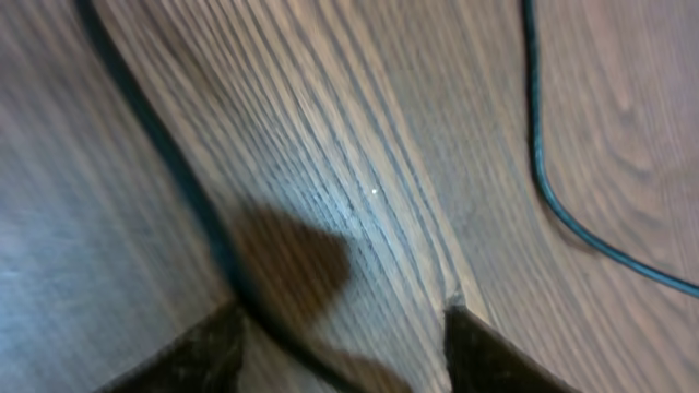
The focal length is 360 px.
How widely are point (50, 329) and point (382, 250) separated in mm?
100

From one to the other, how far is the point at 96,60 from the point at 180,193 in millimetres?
41

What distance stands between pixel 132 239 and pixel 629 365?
24.6 centimetres

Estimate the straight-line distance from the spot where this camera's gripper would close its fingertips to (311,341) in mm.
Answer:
33

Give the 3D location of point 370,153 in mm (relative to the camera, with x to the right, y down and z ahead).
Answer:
(7, -16, 125)

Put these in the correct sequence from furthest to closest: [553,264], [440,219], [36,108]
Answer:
[553,264]
[440,219]
[36,108]

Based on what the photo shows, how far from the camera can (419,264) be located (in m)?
0.14

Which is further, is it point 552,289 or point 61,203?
point 552,289

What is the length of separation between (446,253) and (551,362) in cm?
8.5

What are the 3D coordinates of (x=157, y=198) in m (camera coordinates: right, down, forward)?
(-0.056, 0.000, 0.102)

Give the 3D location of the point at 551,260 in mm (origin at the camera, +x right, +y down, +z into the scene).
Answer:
(93, 29, 163)

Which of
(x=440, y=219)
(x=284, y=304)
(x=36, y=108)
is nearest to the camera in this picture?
(x=36, y=108)

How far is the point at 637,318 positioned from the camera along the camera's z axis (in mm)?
191

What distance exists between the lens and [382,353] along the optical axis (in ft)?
0.44

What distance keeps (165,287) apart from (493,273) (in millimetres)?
124

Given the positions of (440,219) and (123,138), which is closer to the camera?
(123,138)

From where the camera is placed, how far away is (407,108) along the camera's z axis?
0.426ft

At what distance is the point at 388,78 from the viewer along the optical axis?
0.414 feet

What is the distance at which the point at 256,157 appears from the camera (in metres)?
0.11

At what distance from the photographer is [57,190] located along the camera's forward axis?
0.305ft

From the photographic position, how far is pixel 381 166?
127mm

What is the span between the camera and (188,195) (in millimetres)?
105

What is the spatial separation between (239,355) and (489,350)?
61 millimetres

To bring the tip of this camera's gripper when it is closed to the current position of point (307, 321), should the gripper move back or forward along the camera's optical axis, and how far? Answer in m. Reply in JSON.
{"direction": "forward", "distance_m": 0.025}

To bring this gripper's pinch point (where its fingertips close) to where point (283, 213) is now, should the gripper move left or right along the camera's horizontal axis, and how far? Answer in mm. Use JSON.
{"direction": "left", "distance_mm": 21}

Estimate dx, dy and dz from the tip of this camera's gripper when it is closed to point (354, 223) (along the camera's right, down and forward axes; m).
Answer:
(0.002, -0.025, 0.029)

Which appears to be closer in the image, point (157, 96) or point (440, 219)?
point (157, 96)
